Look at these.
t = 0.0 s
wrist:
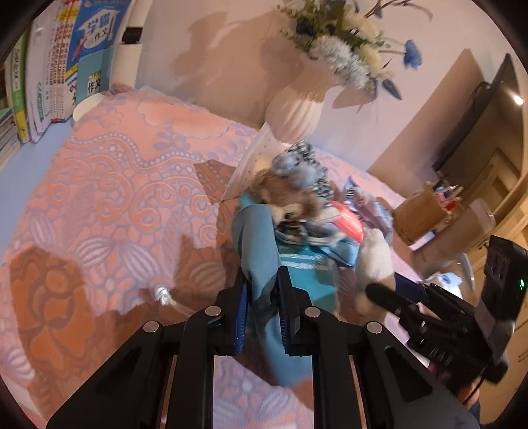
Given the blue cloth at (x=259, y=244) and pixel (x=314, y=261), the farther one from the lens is pixel (x=314, y=261).
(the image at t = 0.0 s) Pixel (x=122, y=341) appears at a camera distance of 90 mm.
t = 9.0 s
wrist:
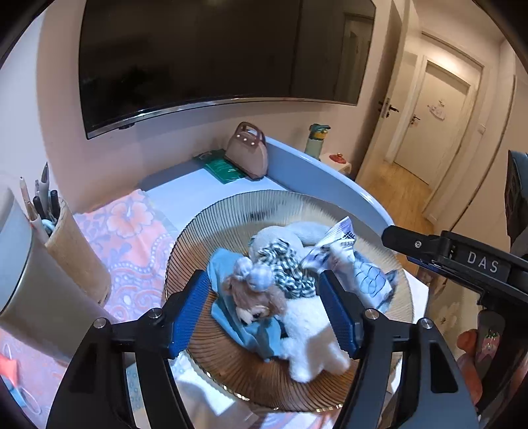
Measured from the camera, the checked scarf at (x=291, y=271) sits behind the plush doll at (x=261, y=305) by 42 mm.
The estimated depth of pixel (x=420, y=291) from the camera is 264 mm.
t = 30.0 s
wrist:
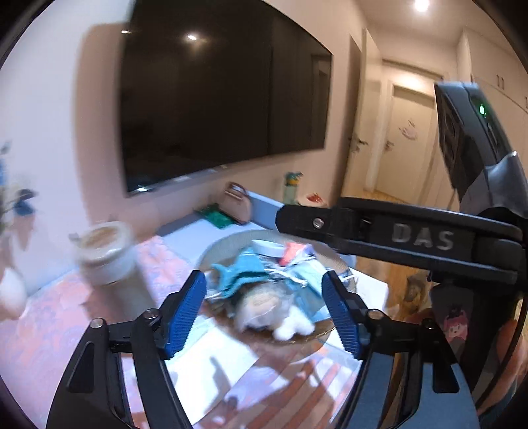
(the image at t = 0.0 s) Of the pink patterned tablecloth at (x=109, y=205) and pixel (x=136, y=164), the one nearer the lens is the pink patterned tablecloth at (x=109, y=205).
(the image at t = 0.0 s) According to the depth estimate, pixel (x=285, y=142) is 339 mm from the camera.
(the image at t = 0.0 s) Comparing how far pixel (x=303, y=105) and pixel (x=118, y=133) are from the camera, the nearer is pixel (x=118, y=133).
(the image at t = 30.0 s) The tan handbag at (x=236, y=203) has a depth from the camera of 572 mm.
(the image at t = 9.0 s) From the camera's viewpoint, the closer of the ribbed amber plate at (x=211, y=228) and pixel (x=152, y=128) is the ribbed amber plate at (x=211, y=228).
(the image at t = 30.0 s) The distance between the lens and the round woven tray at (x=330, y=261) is 391 mm.
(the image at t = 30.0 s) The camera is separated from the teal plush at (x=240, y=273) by 259 mm.
